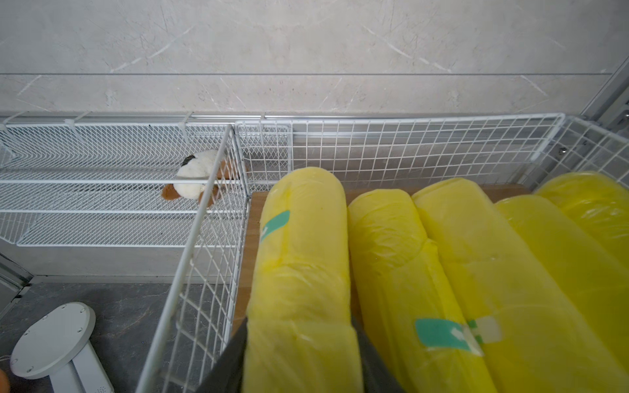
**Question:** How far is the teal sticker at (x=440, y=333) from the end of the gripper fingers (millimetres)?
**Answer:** 56 mm.

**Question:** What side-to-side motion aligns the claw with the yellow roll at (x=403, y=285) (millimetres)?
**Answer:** Right 48 mm.

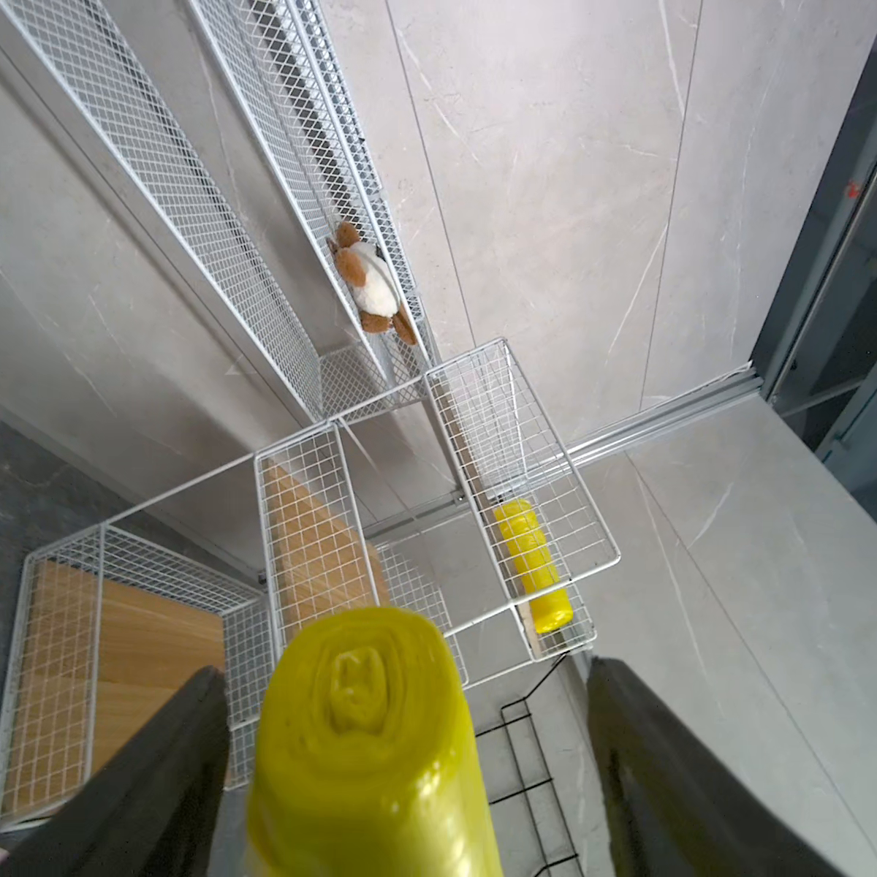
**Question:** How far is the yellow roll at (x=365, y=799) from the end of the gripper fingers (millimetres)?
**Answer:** 25 mm.

